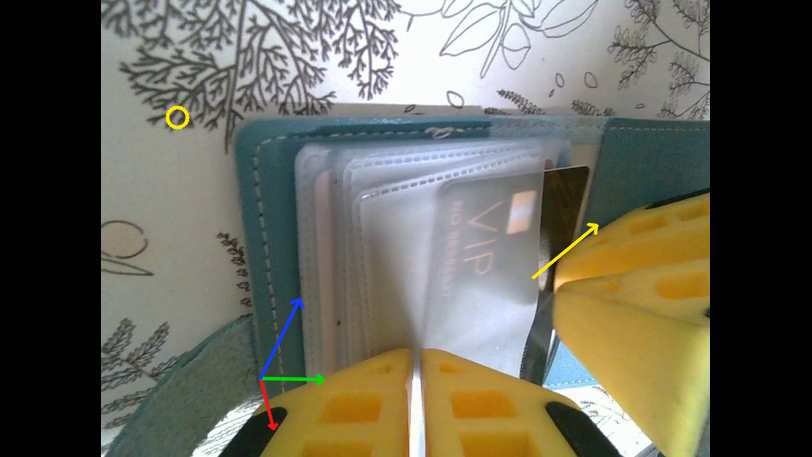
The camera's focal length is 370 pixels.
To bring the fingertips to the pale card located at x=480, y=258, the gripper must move 0.016 meters right, 0.024 meters up and 0.012 meters forward.
